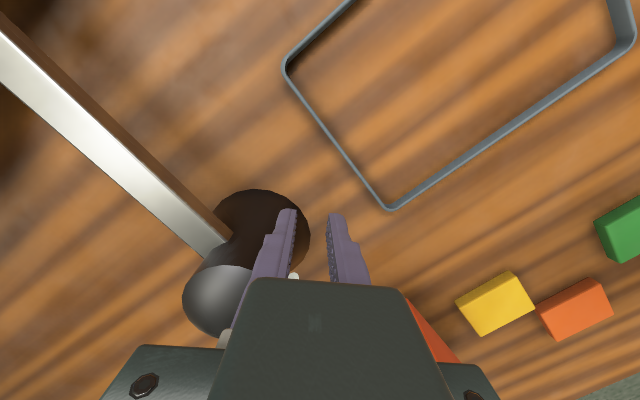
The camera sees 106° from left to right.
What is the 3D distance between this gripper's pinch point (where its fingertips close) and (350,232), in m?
0.060

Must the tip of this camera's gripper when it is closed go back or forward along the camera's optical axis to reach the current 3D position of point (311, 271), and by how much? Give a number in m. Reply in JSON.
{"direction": "forward", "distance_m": 0.062}

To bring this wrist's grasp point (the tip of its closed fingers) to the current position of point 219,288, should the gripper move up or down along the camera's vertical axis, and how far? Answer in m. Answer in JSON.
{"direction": "down", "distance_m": 0.031}

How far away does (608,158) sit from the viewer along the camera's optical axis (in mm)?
199

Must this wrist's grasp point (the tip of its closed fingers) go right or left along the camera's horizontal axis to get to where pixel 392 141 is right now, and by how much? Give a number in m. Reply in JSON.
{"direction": "right", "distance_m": 0.062}

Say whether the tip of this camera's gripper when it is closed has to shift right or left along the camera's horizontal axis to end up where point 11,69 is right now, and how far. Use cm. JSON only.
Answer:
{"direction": "left", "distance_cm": 14.4}

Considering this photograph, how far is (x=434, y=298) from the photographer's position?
0.246 meters

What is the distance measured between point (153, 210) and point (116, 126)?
51 mm

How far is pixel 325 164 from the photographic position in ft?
0.637

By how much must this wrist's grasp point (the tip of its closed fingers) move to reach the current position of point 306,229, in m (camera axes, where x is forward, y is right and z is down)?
(0.042, -0.006, 0.010)

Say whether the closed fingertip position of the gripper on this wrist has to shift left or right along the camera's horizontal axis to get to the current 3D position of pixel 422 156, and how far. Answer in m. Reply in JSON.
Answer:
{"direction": "right", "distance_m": 0.087}

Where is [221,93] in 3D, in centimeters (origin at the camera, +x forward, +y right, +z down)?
(17.4, -7.0, -7.6)

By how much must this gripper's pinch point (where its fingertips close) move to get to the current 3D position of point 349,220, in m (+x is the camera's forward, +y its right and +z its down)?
(0.044, 0.031, 0.003)

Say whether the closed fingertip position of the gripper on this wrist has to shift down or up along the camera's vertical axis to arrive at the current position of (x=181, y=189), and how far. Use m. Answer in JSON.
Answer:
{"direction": "up", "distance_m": 0.022}

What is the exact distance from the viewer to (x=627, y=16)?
6.19 inches

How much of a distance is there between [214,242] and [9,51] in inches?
5.20

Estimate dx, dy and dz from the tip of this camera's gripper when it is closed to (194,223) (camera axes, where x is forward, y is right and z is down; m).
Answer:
(-0.018, -0.071, -0.001)

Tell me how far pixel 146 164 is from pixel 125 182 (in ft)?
0.054

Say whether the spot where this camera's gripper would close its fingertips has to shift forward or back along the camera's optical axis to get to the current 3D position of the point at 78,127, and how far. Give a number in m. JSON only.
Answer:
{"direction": "back", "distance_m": 0.039}

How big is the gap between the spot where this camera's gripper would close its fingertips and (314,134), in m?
0.067
